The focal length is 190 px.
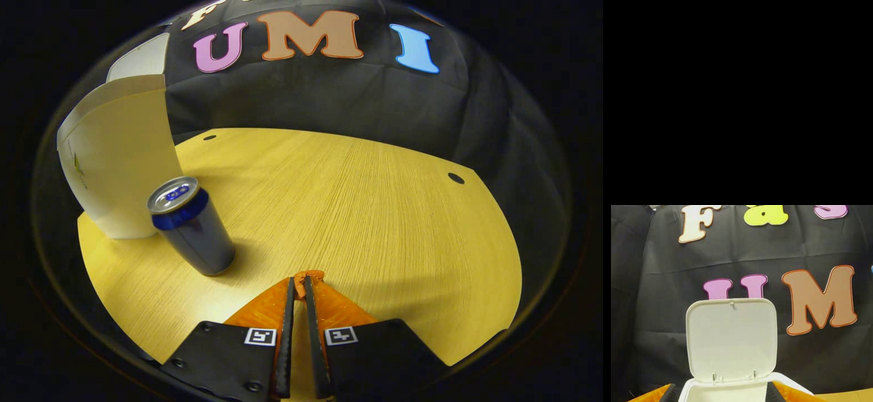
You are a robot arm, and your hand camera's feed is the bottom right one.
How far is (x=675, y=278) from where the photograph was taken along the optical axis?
0.859m

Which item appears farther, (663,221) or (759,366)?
(663,221)

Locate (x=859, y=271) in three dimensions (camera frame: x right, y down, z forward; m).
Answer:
(0.509, -0.144, 0.659)

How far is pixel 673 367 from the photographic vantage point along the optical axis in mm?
837

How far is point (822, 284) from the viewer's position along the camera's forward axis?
0.697m

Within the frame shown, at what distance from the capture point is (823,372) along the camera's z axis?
702 mm

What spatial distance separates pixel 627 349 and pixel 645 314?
0.769 feet

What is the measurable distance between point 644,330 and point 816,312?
0.838 meters

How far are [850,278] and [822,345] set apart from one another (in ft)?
1.092

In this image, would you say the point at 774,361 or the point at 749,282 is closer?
the point at 774,361

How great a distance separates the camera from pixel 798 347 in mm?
723

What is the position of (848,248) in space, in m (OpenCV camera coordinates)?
(0.472, -0.256, 0.669)

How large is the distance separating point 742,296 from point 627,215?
773 millimetres

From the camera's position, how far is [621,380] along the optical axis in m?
0.678

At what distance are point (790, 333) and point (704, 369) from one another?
472 mm

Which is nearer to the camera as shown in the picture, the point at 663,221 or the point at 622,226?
the point at 622,226

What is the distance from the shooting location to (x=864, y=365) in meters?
0.659

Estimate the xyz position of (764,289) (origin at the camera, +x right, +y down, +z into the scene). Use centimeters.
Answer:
(9.4, -6.6, 75.0)

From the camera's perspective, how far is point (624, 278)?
2.462 ft

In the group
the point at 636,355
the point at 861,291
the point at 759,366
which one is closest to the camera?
the point at 759,366

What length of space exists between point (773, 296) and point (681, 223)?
670 millimetres

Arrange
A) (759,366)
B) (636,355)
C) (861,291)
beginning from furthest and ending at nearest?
(636,355) > (861,291) > (759,366)

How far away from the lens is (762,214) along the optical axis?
80.1 centimetres
